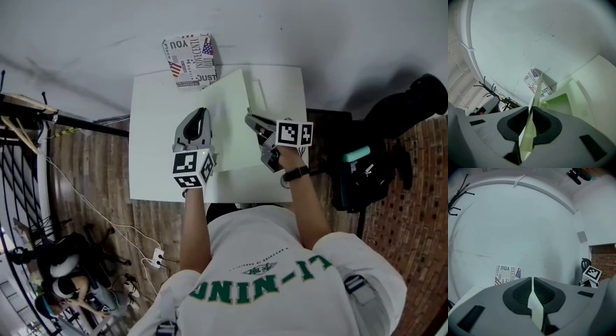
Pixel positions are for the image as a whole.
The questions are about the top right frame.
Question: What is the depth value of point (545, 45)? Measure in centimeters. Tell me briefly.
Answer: Point (545, 45) is at a depth of 22.9 cm.

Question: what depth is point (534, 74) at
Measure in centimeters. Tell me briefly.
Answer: From the lens, point (534, 74) is about 35.3 cm away.

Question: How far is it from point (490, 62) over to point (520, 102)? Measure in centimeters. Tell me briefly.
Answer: As the crow flies, point (490, 62) to point (520, 102) is 109.7 cm.

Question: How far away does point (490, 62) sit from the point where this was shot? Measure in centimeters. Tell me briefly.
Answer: From where the picture was taken, point (490, 62) is about 50.9 cm away.

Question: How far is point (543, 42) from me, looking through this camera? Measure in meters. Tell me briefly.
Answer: The estimated depth of point (543, 42) from the camera is 0.222 m.

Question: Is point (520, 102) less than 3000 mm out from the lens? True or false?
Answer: True.

